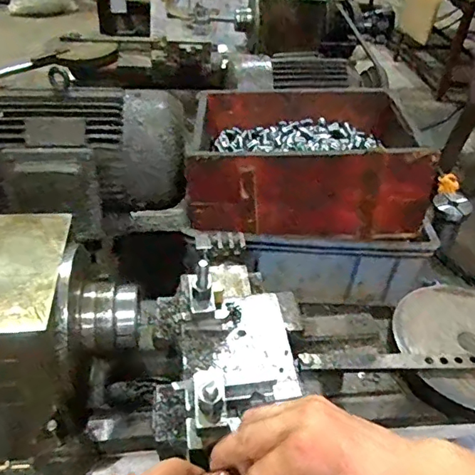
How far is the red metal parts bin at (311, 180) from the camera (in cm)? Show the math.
Opposite edges: (187, 160), (437, 160)
True size ≈ 40.8 cm
Apparent size = 437 − 187 = 250 px
Focal length ≈ 490 px
Depth = focal length × true size / apparent size = 490 × 40.8 / 250 = 80.0 cm
